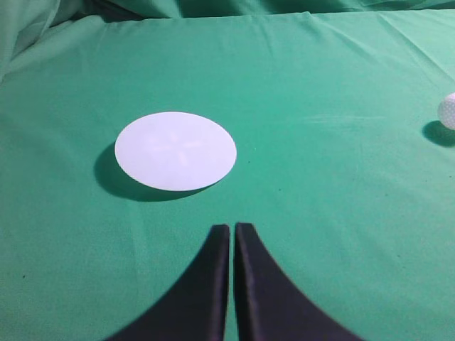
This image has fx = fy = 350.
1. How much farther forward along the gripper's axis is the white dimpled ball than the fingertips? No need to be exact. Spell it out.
Twenty-six centimetres
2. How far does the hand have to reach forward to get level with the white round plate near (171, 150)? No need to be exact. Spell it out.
Twenty-two centimetres
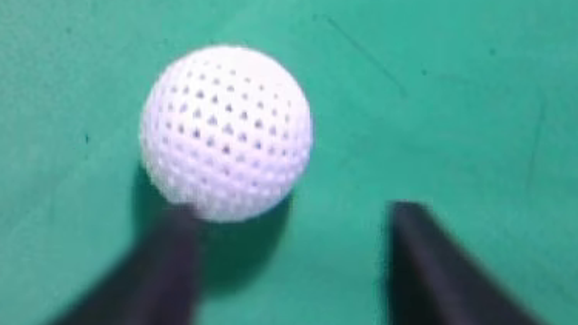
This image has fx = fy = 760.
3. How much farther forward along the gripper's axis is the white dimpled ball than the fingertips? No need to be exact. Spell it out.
Four centimetres
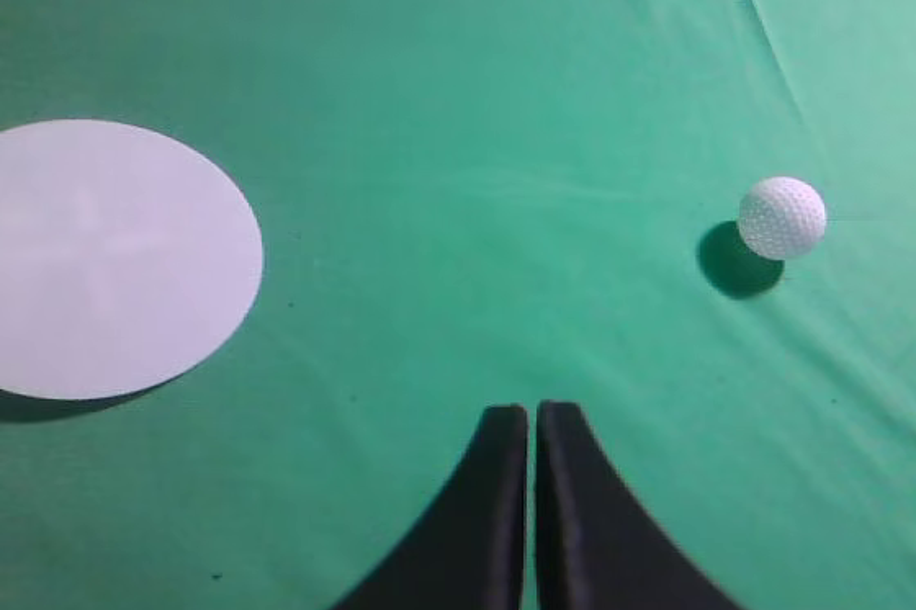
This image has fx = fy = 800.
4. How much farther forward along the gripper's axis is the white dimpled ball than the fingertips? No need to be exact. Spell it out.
Twenty-five centimetres
